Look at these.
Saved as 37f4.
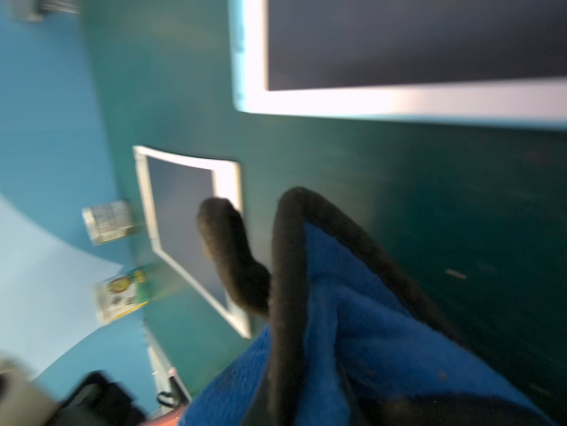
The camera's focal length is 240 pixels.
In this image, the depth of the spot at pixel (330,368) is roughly 64mm.
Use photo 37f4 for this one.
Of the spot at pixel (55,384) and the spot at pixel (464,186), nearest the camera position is the spot at pixel (464,186).
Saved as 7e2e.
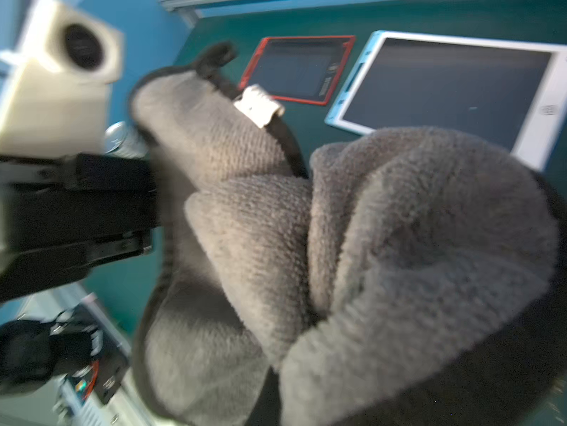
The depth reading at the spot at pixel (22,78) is 123mm.
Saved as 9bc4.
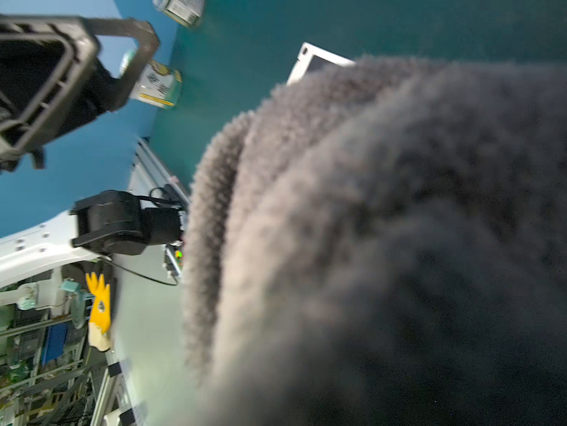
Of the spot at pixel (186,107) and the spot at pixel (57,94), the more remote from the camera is the spot at pixel (186,107).
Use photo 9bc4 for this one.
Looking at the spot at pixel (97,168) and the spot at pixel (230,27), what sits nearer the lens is the spot at pixel (230,27).
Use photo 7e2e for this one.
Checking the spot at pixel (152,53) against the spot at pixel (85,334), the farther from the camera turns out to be the spot at pixel (152,53).
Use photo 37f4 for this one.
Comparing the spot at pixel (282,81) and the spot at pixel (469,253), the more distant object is the spot at pixel (282,81).
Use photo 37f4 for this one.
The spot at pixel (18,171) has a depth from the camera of 488mm.
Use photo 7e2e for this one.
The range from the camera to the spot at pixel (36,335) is 398mm.
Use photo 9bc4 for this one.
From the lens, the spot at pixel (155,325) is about 550mm away.
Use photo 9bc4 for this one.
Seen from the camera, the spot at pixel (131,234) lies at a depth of 375mm.
